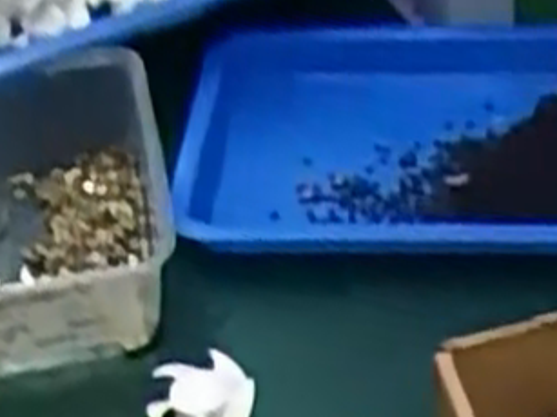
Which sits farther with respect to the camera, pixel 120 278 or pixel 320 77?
pixel 320 77

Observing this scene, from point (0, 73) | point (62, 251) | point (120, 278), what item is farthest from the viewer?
point (0, 73)

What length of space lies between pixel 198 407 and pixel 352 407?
0.06 meters

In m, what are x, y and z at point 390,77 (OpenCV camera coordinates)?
(0.060, -0.071, 0.708)

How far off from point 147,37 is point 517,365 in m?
0.29

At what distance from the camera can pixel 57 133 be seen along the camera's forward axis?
68.9 centimetres

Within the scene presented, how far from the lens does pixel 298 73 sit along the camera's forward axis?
702 mm

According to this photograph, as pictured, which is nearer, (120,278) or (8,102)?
(120,278)

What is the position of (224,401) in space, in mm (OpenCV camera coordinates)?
(-23, 81, 557)

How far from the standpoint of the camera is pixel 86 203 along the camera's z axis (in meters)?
0.67

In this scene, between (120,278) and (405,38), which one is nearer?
(120,278)

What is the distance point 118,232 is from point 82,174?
4.9cm

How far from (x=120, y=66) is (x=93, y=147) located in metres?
0.05

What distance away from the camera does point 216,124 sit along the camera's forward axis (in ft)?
2.26

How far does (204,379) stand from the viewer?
56.3 centimetres

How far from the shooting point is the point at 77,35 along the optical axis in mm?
685

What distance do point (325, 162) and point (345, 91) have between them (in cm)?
4.2

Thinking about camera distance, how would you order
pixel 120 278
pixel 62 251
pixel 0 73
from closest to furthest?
1. pixel 120 278
2. pixel 62 251
3. pixel 0 73

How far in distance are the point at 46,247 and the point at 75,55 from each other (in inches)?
4.03

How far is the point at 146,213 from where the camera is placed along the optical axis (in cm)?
64.2

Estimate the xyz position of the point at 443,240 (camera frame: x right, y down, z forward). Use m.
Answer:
(0.076, 0.015, 0.609)

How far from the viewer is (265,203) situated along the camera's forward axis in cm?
66.0

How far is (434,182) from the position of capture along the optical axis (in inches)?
25.58
